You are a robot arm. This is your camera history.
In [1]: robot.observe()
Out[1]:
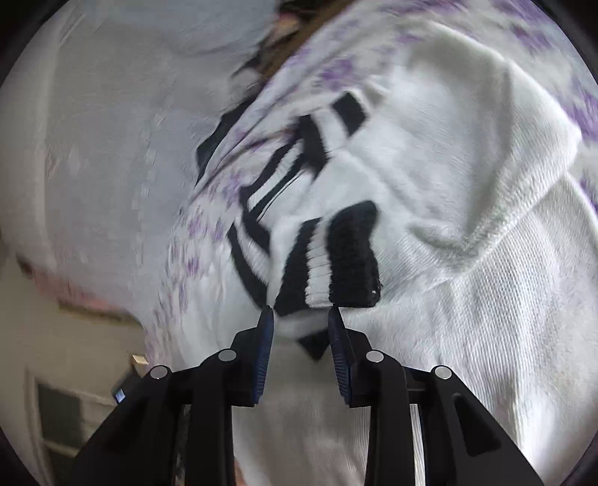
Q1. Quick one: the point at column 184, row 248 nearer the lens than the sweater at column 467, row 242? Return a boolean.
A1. false

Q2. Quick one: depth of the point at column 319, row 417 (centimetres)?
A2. 12.2 centimetres

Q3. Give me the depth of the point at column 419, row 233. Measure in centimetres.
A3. 10.8 centimetres

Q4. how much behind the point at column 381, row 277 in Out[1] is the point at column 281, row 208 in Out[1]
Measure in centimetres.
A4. 10.4 centimetres

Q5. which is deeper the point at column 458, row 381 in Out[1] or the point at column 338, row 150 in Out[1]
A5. the point at column 338, row 150 in Out[1]

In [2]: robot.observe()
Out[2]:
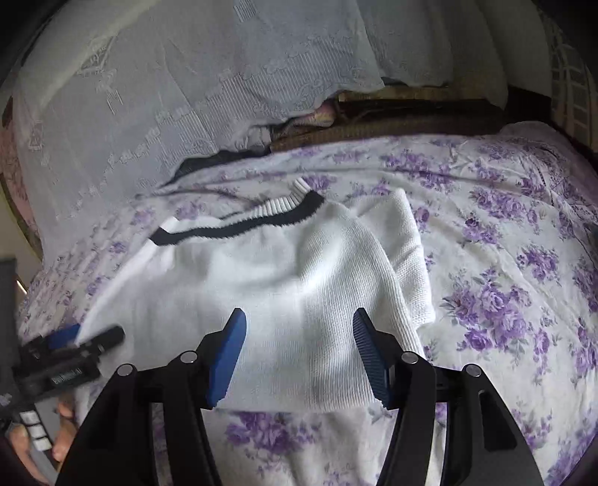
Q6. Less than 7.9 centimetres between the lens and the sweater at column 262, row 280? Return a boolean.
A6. false

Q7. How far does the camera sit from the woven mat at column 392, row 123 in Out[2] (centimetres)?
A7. 45.6 centimetres

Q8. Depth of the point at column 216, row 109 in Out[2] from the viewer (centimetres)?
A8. 46.9 centimetres

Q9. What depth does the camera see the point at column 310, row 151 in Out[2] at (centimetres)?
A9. 34.4 centimetres

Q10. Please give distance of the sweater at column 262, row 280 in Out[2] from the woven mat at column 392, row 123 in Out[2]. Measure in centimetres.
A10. 49.6 centimetres

